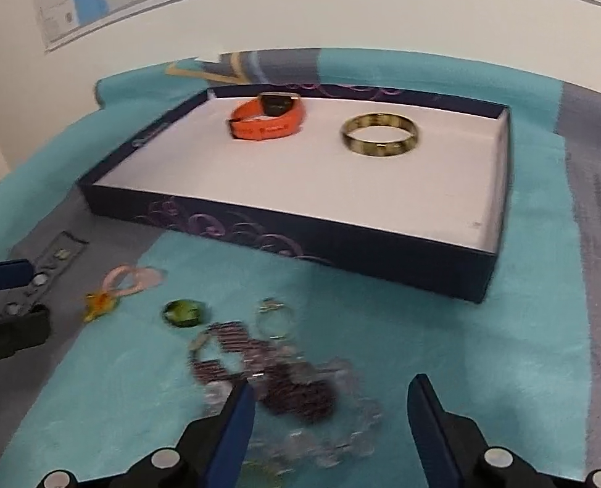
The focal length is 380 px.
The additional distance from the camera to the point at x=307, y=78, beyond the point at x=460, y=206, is 18.9 cm.
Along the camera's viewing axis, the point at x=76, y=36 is 54.6 cm out.
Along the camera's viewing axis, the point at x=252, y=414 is 10.5 cm out.
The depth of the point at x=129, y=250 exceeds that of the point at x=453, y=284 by 7.6 cm.
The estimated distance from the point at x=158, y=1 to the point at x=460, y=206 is 50.2 cm.
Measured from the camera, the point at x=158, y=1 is 43.8 cm away.
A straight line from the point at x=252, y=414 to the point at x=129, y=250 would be 17.1 cm long.
